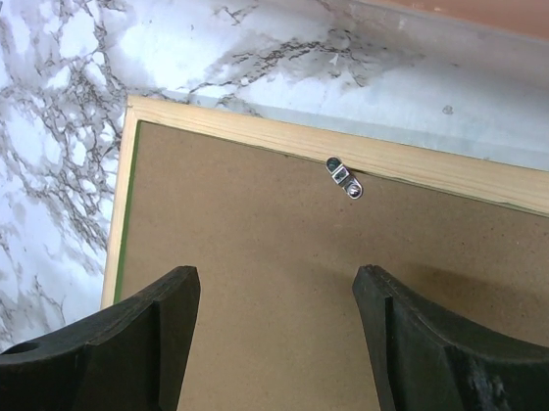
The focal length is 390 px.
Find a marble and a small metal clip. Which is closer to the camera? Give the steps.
Marble: at (292, 56), depth: about 21.3 cm
Small metal clip: at (342, 176), depth: about 18.4 cm
Compare the depths: 18.4 < 21.3
Closer to the camera: small metal clip
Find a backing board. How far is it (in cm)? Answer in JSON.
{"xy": [278, 385], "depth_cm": 21.2}
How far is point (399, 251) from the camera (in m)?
0.173
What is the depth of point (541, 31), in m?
0.151
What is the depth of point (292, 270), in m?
0.203
